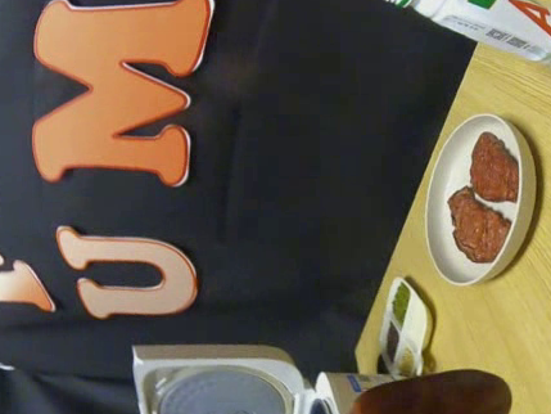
Tell me the distance between the camera and the point at 231,61. Measure in cm.
59.9 centimeters or so.
Which of the two, the point at 398,336 or the point at 496,149, is further from the camera?
The point at 398,336 is deeper.
Tell me: the point at 156,166 or the point at 87,53, which is nearer the camera?
Going with the point at 87,53.
Which object lies further away from the lens, the point at 274,30 or the point at 270,374?
The point at 274,30 is the more distant one.
Measure how far the point at 398,336 and the point at 496,149 are from each other. Measure in cm.
I get 37.4 centimeters.
what is distance between the point at 87,53 and the point at 156,166
Measure in cm.
25.8 centimeters or so.
